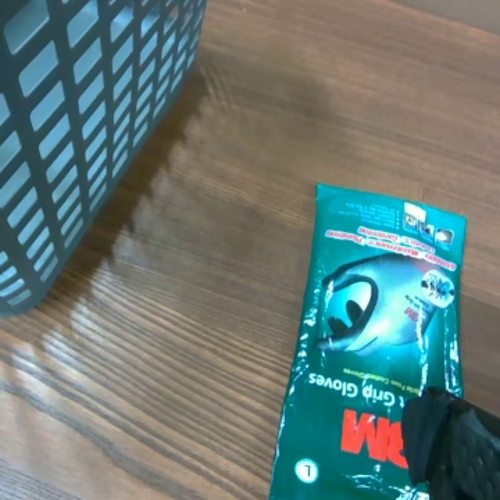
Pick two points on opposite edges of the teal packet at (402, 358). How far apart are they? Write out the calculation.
Physical size ≈ 12.9 cm
Edge pixels: (297, 342), (460, 368)
Apparent size = √((460 - 297)² + (368 - 342)²) = 165 px
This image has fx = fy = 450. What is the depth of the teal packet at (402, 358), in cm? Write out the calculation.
Distance from the camera = focal length · physical size / apparent size = 450 · 12.9 / 165 = 35.2 cm
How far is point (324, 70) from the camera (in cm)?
51.3
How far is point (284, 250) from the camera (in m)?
0.41
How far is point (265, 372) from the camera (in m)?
0.36
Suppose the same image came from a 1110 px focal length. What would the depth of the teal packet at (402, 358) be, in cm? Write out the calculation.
Distance from the camera = focal length · physical size / apparent size = 1110 · 12.9 / 165 = 86.8 cm
